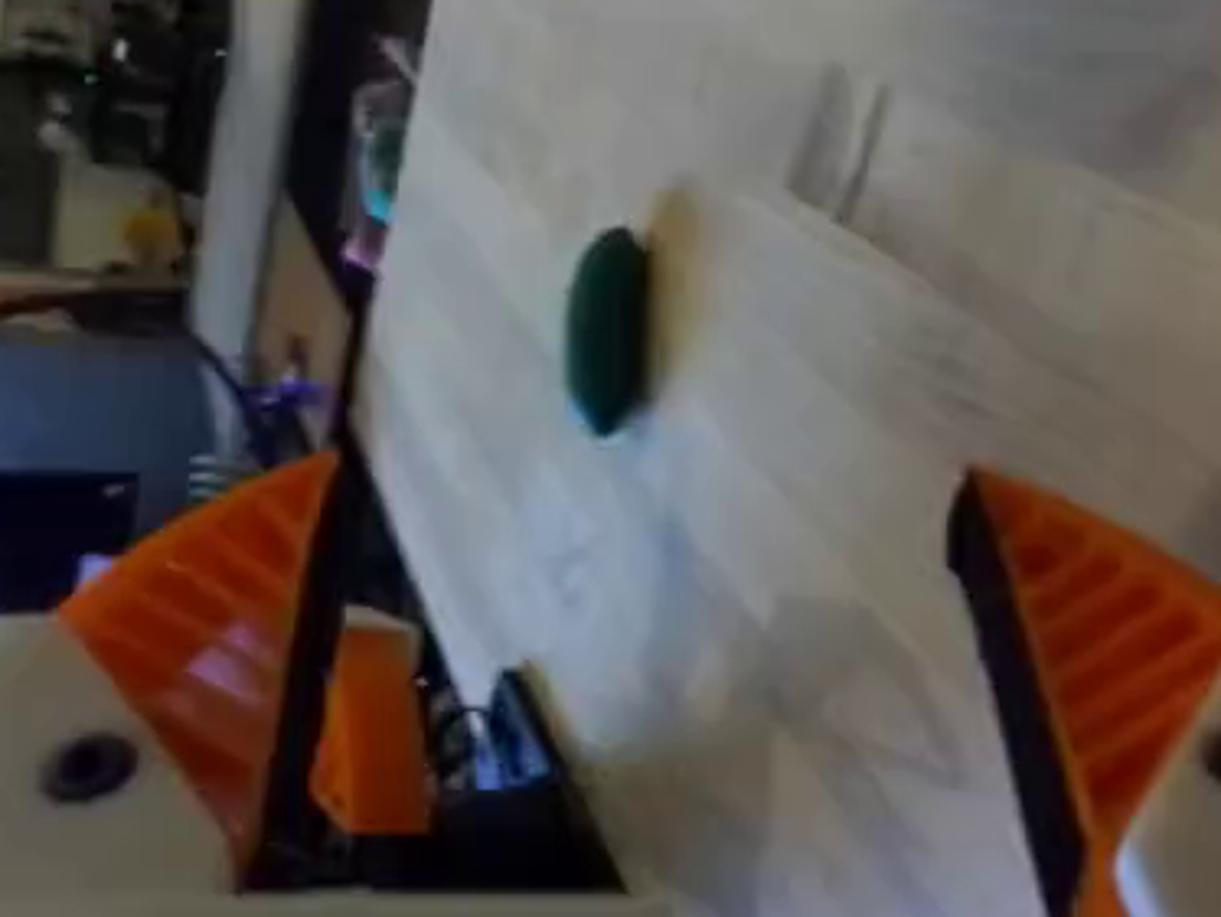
How wide is the vegetable from the gripper's point of view in cm? Number only.
4

What's your best estimate of how long the vegetable is in cm? Number only.
9

